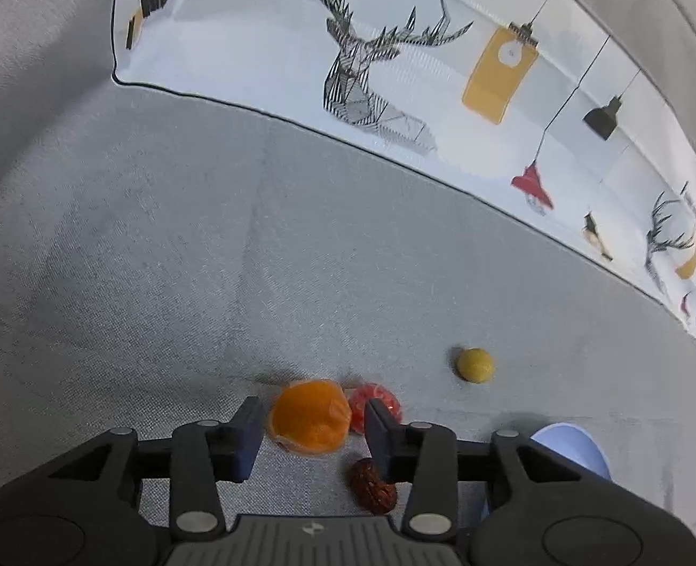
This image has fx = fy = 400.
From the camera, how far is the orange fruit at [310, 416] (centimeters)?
Looking through the camera, the orange fruit at [310, 416] is about 17.6 centimeters away.
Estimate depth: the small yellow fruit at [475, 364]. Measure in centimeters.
Measured from the camera, the small yellow fruit at [475, 364] is 27.1 centimeters away.
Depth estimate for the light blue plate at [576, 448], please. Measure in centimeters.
The light blue plate at [576, 448] lies at roughly 28.2 centimeters from the camera.
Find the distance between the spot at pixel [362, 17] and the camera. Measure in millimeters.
From the lens, the spot at pixel [362, 17] is about 336 millimeters away.
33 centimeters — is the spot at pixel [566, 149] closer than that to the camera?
No.
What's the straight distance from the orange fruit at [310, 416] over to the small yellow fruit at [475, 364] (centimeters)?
Measured point to point, the orange fruit at [310, 416] and the small yellow fruit at [475, 364] are 14.4 centimeters apart.
